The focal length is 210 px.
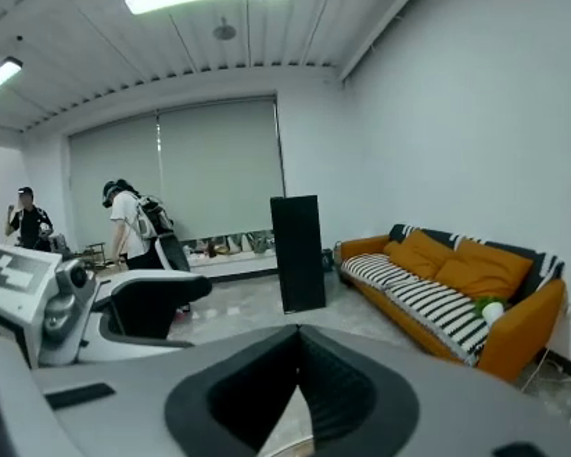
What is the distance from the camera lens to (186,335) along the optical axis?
1707 millimetres

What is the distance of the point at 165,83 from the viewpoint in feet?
8.036

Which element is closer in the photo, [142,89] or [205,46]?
[205,46]

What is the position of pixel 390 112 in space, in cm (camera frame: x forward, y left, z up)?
(195.9, -113.7, 127.6)

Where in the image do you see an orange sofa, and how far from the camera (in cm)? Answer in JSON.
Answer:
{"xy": [470, 273], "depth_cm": 100.5}

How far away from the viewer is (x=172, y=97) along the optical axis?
8.265ft

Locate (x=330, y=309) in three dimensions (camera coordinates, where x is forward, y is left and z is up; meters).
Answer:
(1.874, -0.417, -0.767)

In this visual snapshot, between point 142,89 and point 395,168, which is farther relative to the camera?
point 142,89

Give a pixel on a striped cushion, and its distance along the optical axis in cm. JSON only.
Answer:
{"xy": [403, 291], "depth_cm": 124.4}

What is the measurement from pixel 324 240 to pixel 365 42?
257.6cm

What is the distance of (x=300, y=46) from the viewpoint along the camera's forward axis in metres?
2.124

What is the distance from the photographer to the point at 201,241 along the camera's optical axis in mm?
3009

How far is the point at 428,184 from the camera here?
5.298 ft

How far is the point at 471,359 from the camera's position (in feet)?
1.983

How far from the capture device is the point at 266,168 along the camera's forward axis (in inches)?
118.36

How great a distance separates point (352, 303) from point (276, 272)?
4.446 feet

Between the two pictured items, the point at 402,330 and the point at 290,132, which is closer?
the point at 402,330

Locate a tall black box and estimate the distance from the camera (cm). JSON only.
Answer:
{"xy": [298, 233], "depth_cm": 180.3}

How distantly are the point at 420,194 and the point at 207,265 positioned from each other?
110.25 inches

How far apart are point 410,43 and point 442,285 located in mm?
2142
